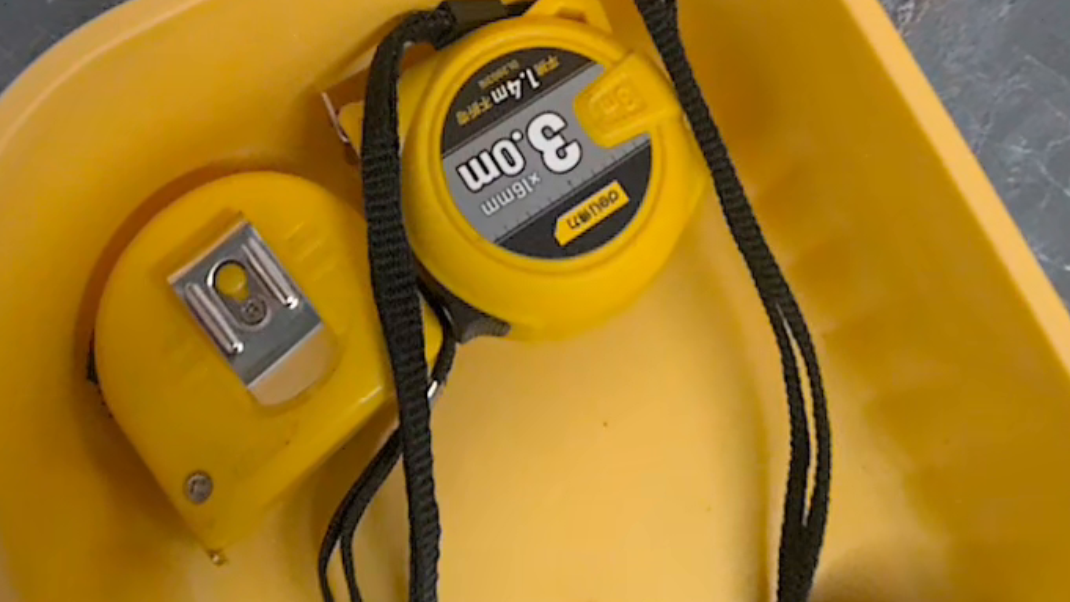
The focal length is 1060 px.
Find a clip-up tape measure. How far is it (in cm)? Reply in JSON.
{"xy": [228, 335], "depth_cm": 19.2}
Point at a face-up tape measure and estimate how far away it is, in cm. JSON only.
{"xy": [550, 170], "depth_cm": 19.8}
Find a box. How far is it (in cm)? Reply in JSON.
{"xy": [593, 563], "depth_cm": 21.1}
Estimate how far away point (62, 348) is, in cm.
18.7
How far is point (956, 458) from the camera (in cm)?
20.1
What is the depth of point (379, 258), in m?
0.194
